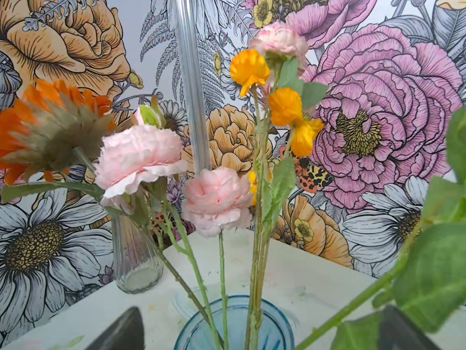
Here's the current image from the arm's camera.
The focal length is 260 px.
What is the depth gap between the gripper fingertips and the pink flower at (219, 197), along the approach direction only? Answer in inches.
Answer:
Roughly 6.0 in.
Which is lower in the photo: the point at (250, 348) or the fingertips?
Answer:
The point at (250, 348).
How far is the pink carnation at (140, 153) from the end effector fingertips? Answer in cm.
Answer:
Roughly 15.0 cm.
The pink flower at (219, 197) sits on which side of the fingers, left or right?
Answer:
Left.
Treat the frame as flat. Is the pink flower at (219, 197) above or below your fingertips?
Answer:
Above.
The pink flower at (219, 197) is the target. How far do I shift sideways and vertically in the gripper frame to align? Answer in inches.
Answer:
Left 1.4 in, down 1.9 in.
